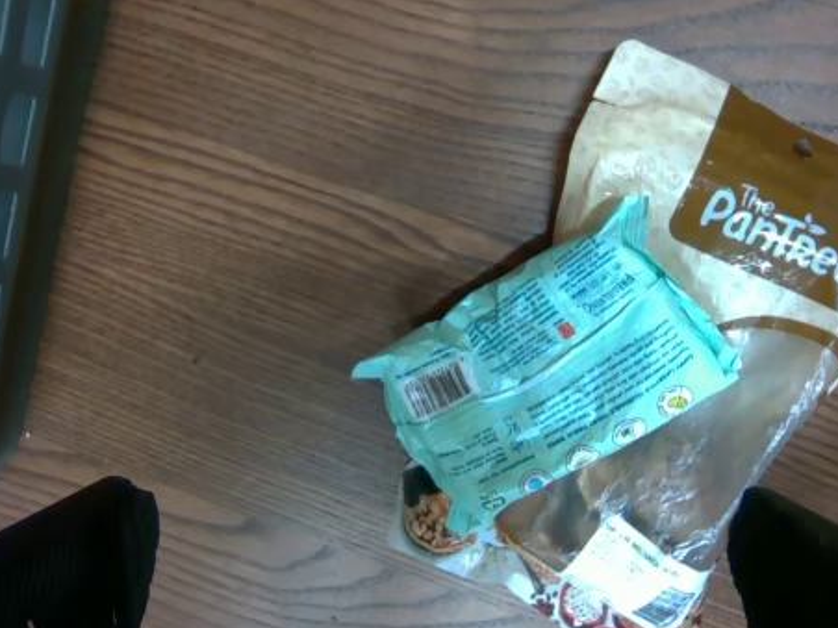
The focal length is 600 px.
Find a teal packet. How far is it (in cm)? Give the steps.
Location: (575, 354)
Endpoints: (413, 455), (680, 289)
Span in pixels = √((680 - 413)² + (455 - 289)²) = 314 px
True span ≈ 11.4 cm
Depth = focal length × true span / span in pixels = 600 × 11.4 / 314 = 21.8 cm
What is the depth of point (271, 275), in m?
0.27
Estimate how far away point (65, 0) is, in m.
0.22
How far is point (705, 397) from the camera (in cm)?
20.7
